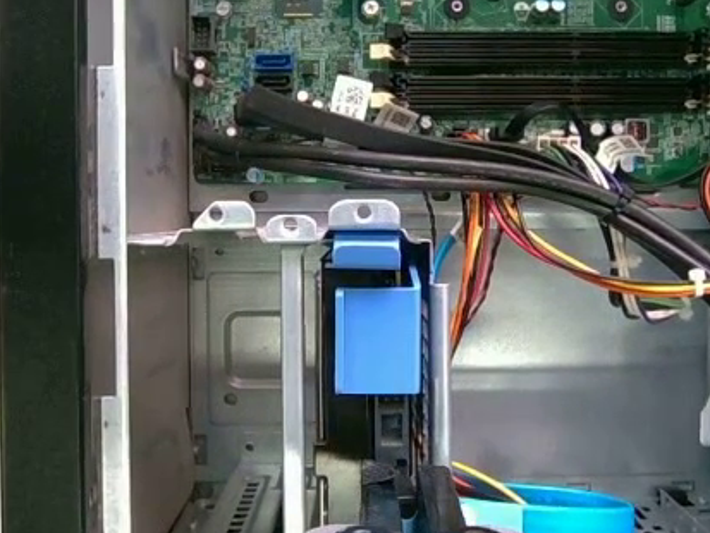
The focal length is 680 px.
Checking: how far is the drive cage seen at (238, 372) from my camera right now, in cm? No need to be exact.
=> Roughly 33 cm.
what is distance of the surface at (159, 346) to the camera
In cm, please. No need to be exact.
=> Roughly 27 cm.
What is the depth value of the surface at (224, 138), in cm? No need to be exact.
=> Roughly 26 cm.
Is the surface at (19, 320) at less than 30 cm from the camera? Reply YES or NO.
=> YES.
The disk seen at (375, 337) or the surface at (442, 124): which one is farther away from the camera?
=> The surface at (442, 124).
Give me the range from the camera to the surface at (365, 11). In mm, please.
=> Roughly 298 mm.
